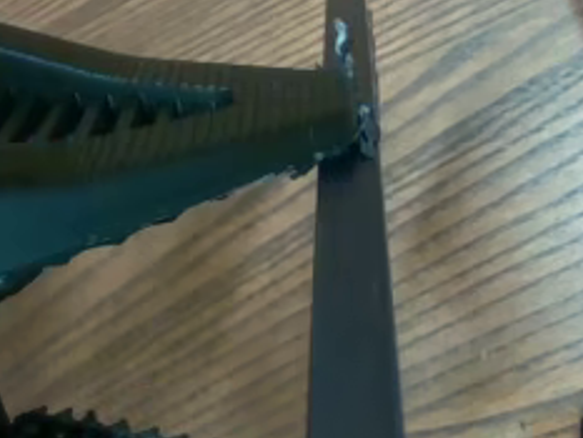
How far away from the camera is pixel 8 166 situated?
9.0 cm

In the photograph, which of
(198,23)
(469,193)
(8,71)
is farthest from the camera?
(198,23)

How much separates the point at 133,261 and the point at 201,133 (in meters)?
0.246

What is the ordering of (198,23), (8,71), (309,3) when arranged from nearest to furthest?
1. (8,71)
2. (309,3)
3. (198,23)

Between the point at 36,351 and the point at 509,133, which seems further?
the point at 36,351

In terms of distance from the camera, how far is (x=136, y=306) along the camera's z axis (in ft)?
1.092

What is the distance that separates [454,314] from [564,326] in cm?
3.8

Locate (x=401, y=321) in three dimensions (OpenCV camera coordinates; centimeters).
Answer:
(3.9, 3.6, 28.4)

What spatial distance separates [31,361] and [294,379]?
121mm

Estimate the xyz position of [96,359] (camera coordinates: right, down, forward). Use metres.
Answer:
(-0.078, 0.057, 0.337)

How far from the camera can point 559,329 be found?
26.0cm

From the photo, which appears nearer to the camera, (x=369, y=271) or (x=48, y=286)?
(x=369, y=271)

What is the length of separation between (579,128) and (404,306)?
0.086 metres

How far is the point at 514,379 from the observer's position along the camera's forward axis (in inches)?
10.39

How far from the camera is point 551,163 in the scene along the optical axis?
0.886ft

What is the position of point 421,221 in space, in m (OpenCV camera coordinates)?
(0.047, 0.001, 0.287)

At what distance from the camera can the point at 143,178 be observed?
0.094 m

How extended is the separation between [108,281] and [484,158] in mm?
160

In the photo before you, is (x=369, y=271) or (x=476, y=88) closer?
(x=369, y=271)

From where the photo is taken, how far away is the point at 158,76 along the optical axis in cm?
11.2

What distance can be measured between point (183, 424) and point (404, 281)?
0.339ft

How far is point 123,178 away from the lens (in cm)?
9.3

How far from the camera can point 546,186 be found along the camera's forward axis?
0.270 m
